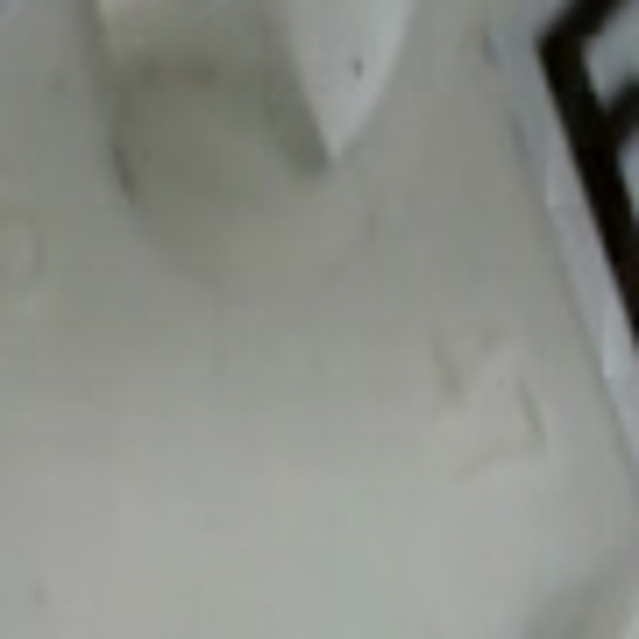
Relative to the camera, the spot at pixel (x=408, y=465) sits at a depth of 3 inches.
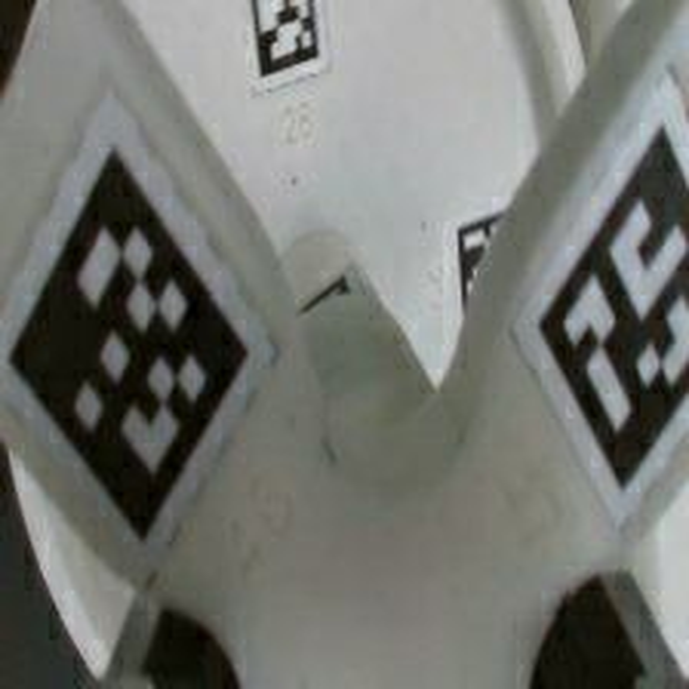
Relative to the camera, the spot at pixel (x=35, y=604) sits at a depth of 7 inches.
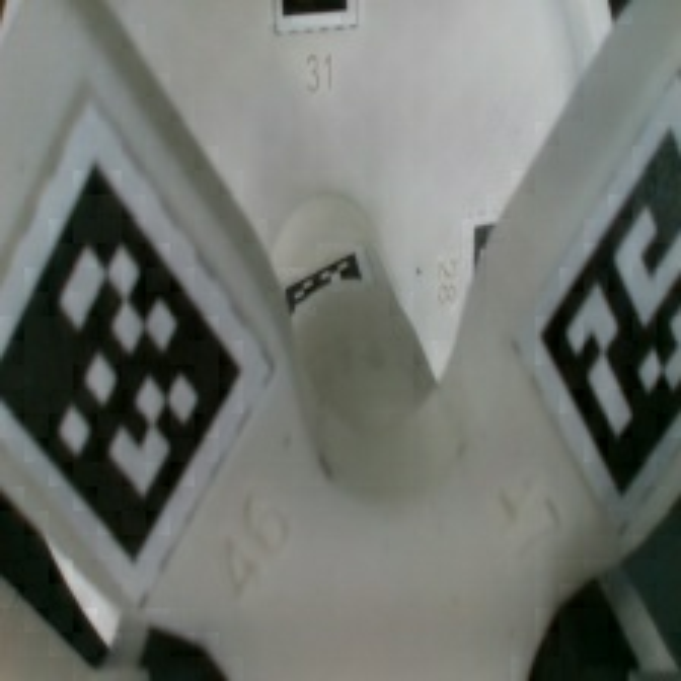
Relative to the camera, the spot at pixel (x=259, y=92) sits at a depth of 6 inches.
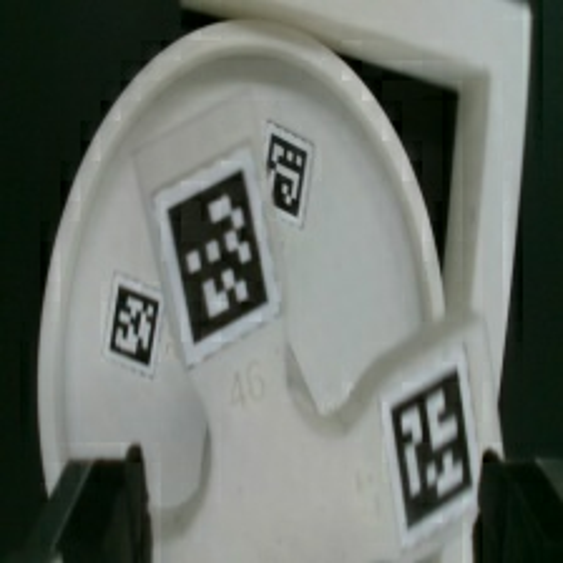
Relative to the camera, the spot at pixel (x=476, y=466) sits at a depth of 4 inches.
